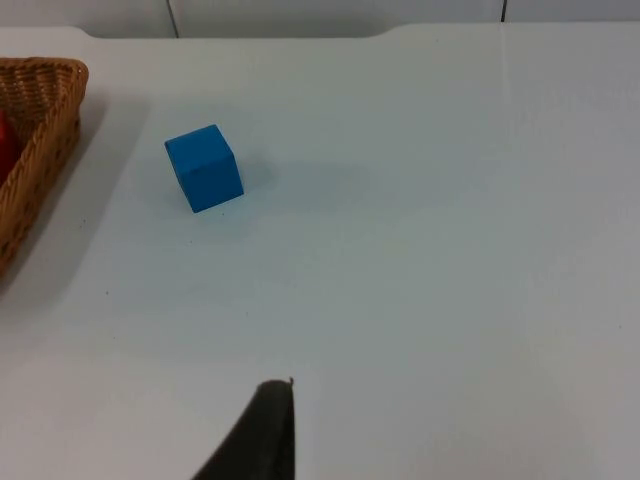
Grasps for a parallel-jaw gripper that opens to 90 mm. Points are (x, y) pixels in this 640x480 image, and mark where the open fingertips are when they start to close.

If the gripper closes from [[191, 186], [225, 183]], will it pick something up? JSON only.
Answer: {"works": false, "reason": "too_narrow"}

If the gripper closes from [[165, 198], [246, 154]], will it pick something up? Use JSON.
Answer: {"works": true}

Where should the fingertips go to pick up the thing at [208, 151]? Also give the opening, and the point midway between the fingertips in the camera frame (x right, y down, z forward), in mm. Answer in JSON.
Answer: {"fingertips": [[168, 187], [242, 159]], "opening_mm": 72, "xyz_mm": [-103, -77, 558]}

